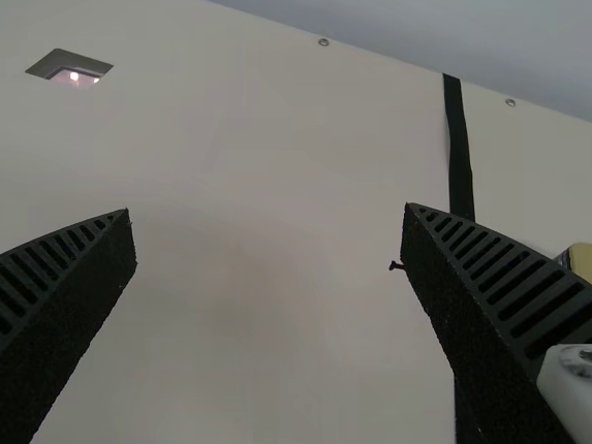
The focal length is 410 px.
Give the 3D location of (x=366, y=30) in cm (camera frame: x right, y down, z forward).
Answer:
(9.7, -26.6, 56.1)

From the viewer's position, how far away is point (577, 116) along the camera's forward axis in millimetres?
576

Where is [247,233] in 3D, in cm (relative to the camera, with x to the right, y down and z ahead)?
(-3.7, 0.9, 31.2)

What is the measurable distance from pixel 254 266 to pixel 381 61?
1.199 feet

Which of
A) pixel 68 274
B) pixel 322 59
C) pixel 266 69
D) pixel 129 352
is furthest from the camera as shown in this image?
pixel 322 59

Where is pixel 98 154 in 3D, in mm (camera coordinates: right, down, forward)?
(-163, -56, 331)

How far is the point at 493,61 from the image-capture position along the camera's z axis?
552 millimetres

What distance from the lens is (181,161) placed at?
0.345 m

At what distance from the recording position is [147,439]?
0.215 metres

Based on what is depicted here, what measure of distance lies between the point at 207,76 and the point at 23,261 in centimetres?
37.9

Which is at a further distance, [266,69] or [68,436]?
[266,69]

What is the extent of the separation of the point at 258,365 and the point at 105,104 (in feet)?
0.905

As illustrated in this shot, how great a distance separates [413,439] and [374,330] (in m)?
0.070

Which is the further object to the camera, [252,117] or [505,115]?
[505,115]

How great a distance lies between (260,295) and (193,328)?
50 millimetres

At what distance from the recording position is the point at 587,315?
72 mm

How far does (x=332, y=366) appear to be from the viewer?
0.260 meters

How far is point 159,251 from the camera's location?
0.288m

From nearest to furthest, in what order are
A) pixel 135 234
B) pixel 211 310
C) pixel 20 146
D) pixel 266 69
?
pixel 211 310, pixel 135 234, pixel 20 146, pixel 266 69

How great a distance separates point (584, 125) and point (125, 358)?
606mm

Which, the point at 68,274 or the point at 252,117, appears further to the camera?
the point at 252,117

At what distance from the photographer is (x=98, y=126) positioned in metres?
0.352

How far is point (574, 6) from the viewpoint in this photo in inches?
19.37
